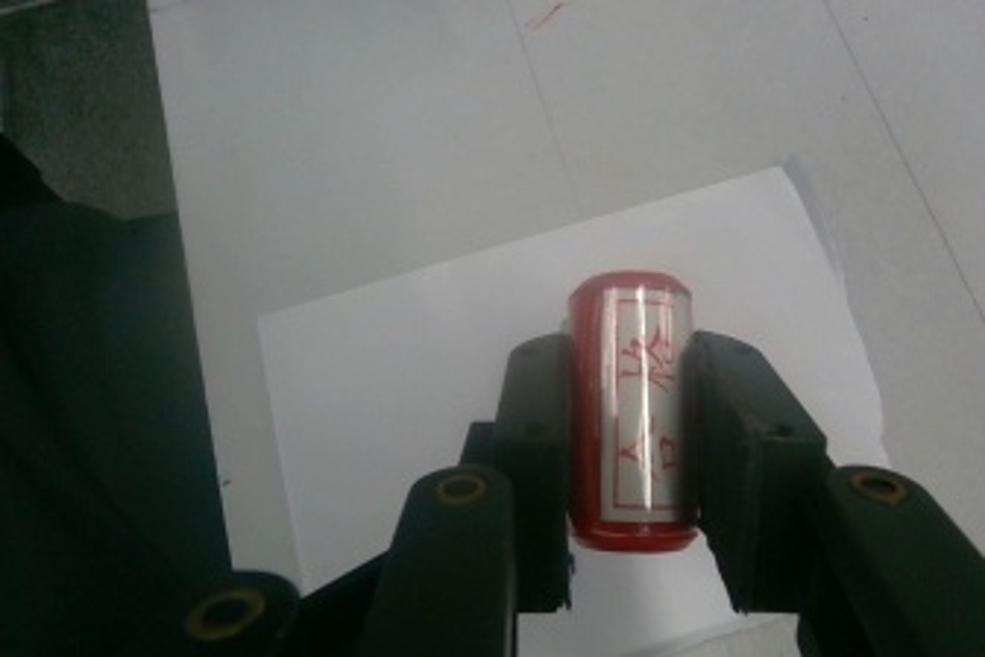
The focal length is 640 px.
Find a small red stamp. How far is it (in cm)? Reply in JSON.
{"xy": [631, 426], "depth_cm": 9.4}
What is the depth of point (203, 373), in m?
0.163
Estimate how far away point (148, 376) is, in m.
0.264
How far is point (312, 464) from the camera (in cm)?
15.7
